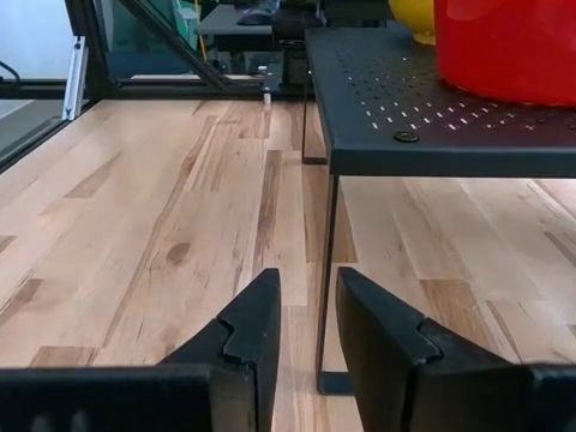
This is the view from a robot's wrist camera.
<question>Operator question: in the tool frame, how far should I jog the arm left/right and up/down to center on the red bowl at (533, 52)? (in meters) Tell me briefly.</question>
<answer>Move 0.106 meters right and 0.065 meters up.</answer>
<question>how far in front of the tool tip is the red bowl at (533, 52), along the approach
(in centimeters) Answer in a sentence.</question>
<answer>Along the gripper's pointing direction, the red bowl at (533, 52) lies ahead of the fingertips by 9.4 centimeters.</answer>
